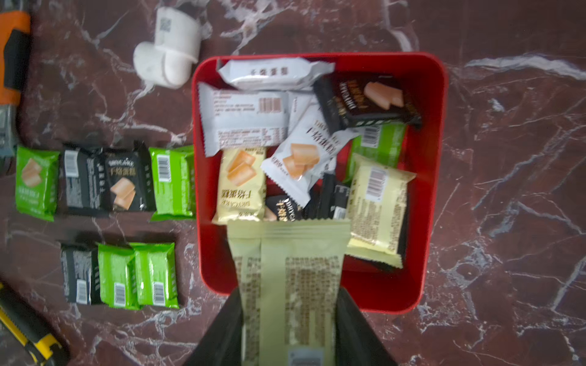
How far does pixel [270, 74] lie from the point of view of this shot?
15.1 centimeters

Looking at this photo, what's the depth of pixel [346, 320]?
7.3 centimeters

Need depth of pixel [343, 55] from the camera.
14.3 centimeters

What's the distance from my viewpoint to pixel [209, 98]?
17.2 centimeters

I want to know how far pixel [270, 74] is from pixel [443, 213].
20.5 centimeters

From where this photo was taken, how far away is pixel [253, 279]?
7.3 centimeters

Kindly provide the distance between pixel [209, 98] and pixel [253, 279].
14.8 centimeters

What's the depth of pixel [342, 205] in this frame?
18.3 centimeters

